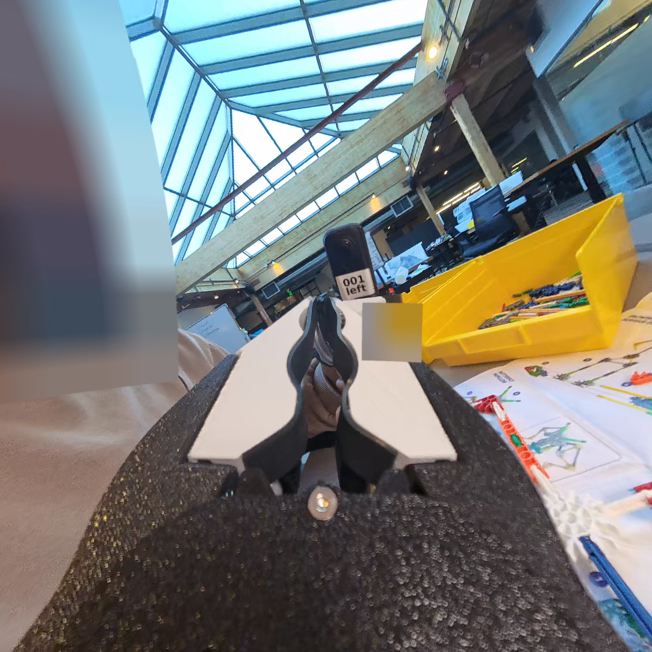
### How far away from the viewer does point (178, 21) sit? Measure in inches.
146.3 in

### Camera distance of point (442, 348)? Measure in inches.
15.4 in

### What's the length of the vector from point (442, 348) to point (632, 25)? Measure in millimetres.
5969 mm

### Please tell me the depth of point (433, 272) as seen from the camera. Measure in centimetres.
268.1 cm

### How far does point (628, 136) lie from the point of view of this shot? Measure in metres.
3.871 m

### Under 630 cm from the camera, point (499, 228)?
yep

